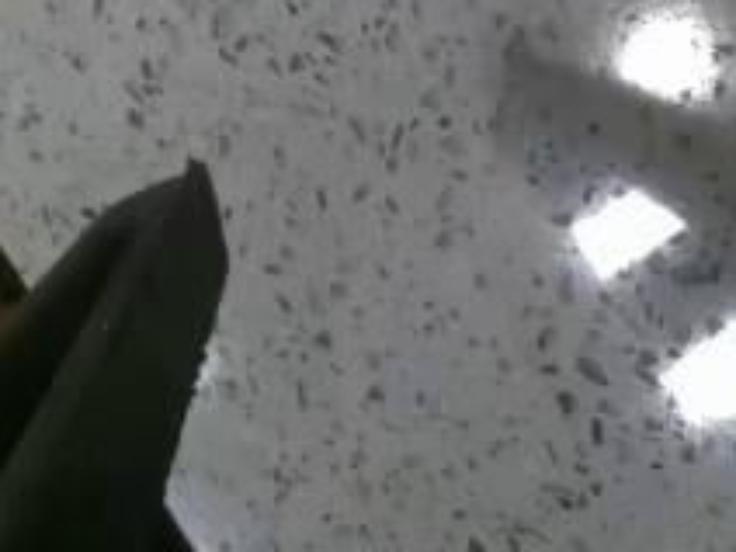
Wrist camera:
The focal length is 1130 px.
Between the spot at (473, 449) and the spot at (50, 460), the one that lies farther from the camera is the spot at (473, 449).
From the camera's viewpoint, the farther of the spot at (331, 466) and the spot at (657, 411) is the spot at (331, 466).
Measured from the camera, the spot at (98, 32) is 8 in away.
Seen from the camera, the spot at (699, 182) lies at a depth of 6 in.
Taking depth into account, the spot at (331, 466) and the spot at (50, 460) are 4 in apart.
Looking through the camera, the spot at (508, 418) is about 7 in away.
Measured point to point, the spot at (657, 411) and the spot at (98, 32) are 4 in apart.
